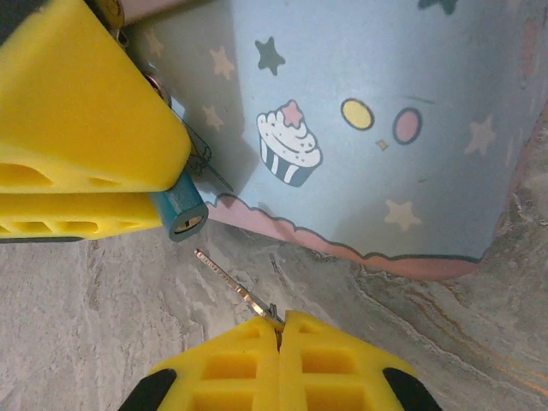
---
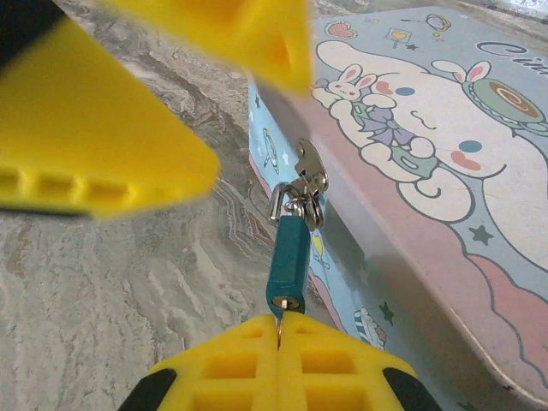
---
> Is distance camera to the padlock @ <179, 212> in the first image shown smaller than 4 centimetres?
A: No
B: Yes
A
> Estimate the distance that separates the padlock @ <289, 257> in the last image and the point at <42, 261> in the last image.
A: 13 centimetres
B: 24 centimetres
A
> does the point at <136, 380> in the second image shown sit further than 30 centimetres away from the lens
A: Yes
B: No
B
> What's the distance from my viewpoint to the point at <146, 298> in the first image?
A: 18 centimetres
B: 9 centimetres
A
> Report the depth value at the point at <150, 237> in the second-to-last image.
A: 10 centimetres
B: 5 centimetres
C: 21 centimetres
C
